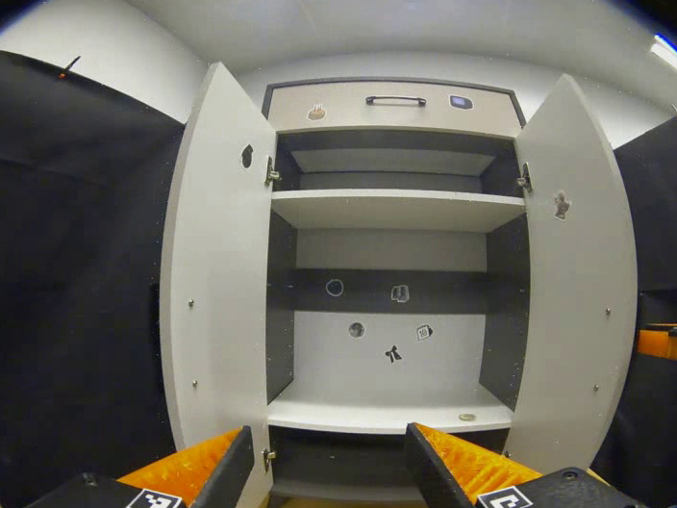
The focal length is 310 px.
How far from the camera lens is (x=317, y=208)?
57.5 cm

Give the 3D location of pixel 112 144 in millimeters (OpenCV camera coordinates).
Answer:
(-684, -417, 715)

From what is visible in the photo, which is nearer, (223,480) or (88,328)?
(223,480)

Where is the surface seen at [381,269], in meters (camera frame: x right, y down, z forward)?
(0.100, 0.041, 0.729)

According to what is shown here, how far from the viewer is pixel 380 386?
0.690 meters

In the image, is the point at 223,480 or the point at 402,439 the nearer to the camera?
the point at 223,480

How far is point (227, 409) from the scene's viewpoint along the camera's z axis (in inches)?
13.11

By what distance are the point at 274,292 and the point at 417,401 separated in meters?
0.393

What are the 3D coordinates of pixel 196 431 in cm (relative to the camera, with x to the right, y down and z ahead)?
(-15.6, 21.1, 25.8)

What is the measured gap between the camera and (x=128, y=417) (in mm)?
667

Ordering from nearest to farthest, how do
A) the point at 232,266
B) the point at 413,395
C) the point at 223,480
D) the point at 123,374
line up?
1. the point at 223,480
2. the point at 232,266
3. the point at 413,395
4. the point at 123,374

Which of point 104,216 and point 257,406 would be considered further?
point 104,216

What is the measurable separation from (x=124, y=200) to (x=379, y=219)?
29.86 inches

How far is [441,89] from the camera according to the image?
50.2 centimetres

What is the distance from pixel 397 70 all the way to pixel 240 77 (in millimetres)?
960

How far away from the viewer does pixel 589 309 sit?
0.276 metres

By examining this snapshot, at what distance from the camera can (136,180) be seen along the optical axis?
82.0cm

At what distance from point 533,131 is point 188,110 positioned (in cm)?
166.2

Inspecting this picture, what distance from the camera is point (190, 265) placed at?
29.0 cm

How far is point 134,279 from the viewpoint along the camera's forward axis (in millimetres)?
809

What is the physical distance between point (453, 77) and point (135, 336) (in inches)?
80.45

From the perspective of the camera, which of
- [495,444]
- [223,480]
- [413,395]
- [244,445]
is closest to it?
[223,480]

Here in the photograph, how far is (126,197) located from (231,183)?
0.669 meters
